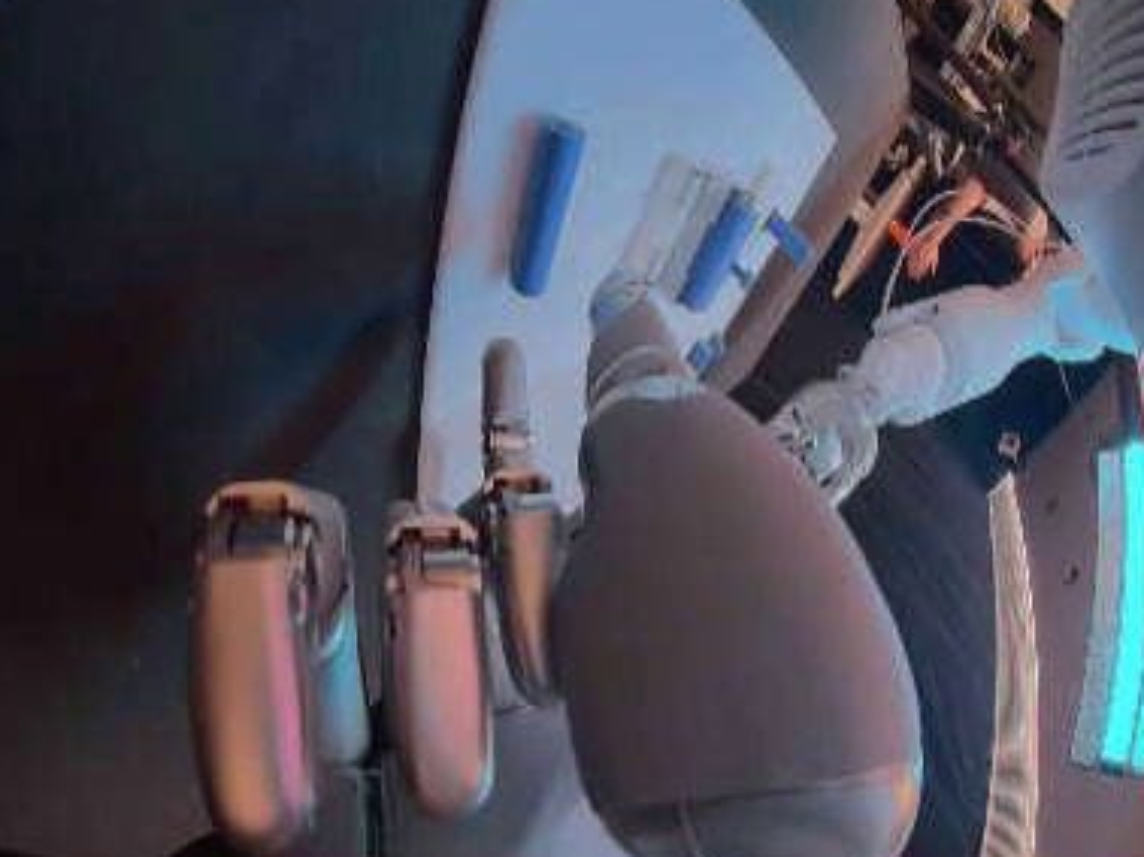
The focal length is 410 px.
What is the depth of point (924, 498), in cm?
157.7
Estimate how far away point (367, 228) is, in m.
0.098
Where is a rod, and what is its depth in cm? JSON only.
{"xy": [549, 204], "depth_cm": 11.9}
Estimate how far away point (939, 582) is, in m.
1.373
